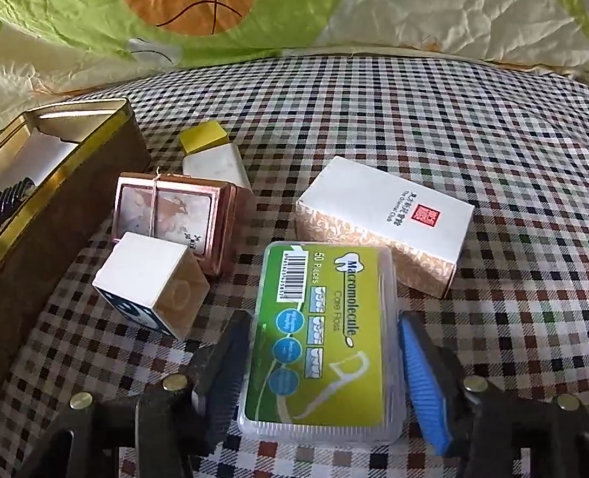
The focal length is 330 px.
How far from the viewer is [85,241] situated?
7.22 inches

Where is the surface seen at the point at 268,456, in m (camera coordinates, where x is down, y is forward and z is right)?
(0.079, 0.103, -0.011)

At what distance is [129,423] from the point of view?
0.219ft

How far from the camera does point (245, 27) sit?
11.63 inches

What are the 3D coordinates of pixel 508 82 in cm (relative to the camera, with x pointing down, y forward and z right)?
(-16.8, 27.2, 22.6)

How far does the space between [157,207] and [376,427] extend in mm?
133

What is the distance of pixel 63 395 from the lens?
0.119 metres

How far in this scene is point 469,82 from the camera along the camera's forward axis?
10.70 inches

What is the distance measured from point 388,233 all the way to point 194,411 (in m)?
0.099

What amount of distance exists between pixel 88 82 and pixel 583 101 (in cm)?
62.2

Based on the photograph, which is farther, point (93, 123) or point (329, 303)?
point (93, 123)

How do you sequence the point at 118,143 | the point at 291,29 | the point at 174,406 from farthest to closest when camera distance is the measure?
1. the point at 291,29
2. the point at 118,143
3. the point at 174,406

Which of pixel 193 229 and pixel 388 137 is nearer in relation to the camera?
pixel 193 229

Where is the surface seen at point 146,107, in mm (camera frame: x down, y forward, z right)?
(-133, 300, -156)

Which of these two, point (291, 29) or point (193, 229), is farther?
point (291, 29)

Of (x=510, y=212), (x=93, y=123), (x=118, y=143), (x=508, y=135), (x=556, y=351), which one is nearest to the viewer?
(x=556, y=351)

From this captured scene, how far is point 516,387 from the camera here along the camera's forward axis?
4.09 inches

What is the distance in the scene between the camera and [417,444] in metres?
0.099

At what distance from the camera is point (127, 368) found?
129 mm

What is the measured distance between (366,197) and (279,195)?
0.062 m

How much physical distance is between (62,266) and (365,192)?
0.591 ft

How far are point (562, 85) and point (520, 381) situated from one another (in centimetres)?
36.5

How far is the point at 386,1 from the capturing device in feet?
0.866
